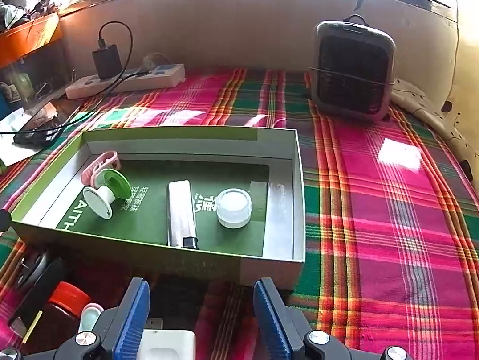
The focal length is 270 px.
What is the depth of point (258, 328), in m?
0.158
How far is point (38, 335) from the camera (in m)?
0.137
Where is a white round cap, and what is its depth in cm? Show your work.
Location: (234, 205)
Endpoints: (233, 188), (233, 228)
Span in the image = 228 − 188 = 40 px
Real span ≈ 3.2 cm
Depth = focal length × real span / span in the image = 270 × 3.2 / 40 = 21.6 cm
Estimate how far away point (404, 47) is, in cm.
33.8
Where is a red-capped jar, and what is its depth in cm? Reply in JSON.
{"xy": [58, 322], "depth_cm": 14.6}
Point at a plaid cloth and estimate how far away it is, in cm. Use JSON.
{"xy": [404, 264], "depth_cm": 16.8}
